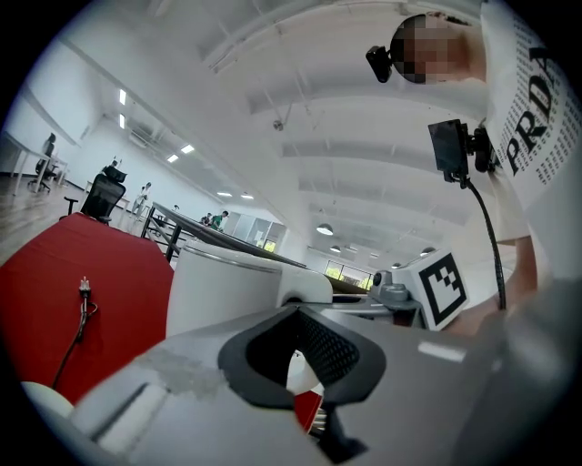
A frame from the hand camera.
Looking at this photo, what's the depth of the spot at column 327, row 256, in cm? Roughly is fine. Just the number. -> 599
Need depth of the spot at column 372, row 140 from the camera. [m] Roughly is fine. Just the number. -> 2.08
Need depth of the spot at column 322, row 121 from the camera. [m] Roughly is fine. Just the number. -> 2.10
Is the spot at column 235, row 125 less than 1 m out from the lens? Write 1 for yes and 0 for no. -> 0
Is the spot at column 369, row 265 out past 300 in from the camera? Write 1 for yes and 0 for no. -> 0
